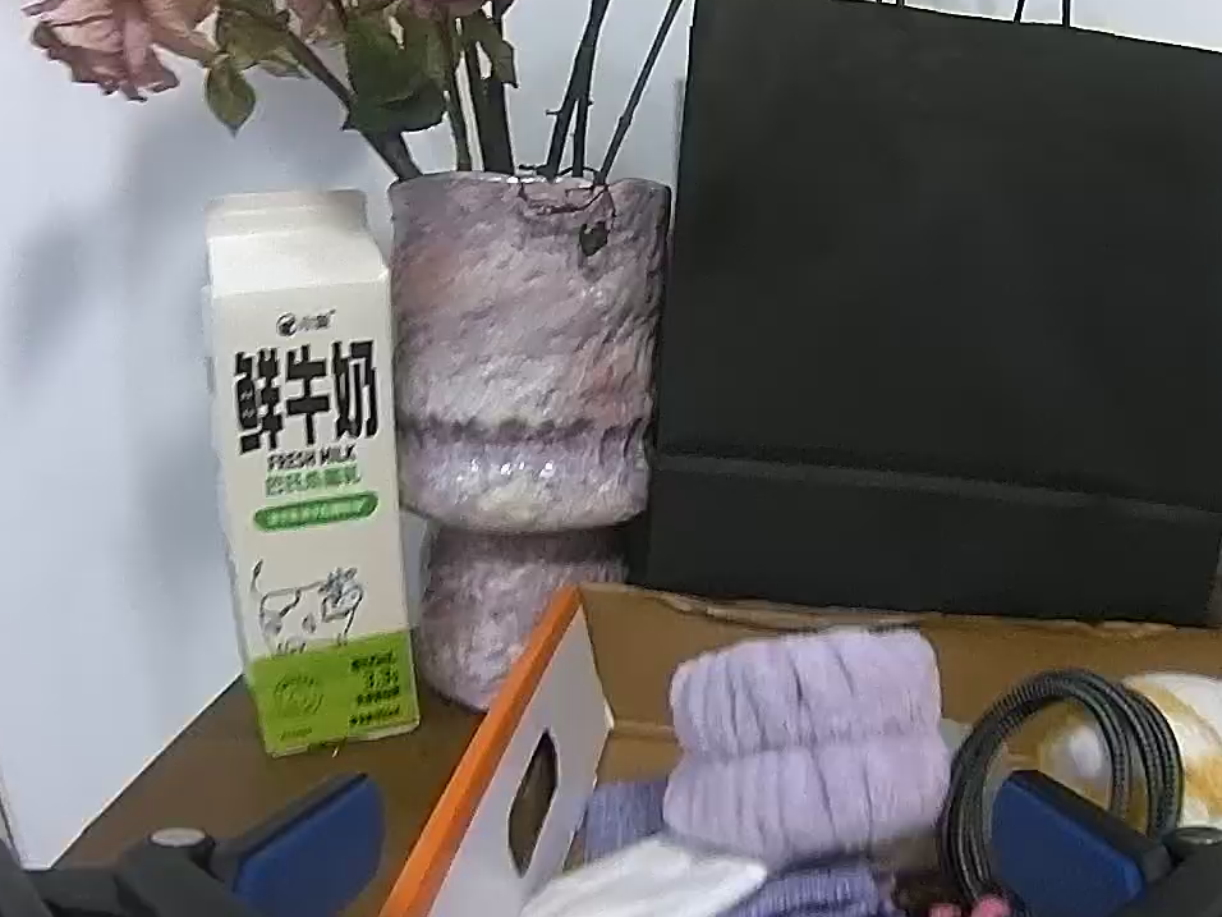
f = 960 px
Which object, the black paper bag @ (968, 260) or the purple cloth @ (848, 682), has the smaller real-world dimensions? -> the purple cloth
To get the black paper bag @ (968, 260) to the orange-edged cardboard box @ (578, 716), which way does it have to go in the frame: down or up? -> down
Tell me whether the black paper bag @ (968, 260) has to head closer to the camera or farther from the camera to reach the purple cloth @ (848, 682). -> closer
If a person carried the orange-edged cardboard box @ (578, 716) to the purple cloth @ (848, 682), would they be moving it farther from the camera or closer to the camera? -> closer
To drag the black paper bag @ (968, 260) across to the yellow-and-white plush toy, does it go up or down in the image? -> down
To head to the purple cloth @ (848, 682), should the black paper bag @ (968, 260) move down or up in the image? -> down
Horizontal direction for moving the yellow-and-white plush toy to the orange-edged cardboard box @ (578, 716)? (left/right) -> left
